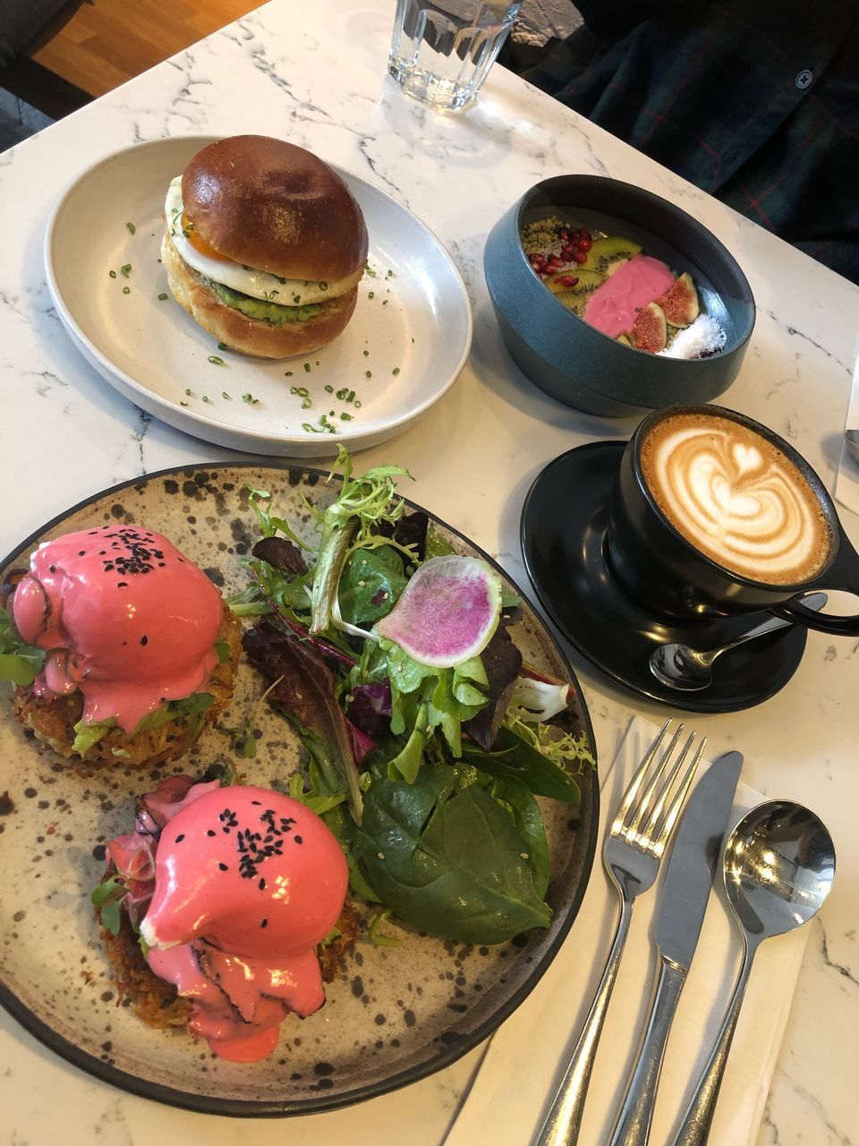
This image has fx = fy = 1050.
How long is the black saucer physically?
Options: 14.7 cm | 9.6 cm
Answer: 14.7 cm
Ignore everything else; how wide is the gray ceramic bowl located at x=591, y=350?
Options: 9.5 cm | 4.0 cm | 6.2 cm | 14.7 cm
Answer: 14.7 cm
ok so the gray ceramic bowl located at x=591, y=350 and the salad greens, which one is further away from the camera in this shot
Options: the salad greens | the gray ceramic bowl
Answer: the gray ceramic bowl
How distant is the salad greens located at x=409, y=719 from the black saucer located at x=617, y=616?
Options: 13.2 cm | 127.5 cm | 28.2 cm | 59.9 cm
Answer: 13.2 cm
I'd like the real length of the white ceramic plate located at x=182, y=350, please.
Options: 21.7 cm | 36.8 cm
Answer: 21.7 cm
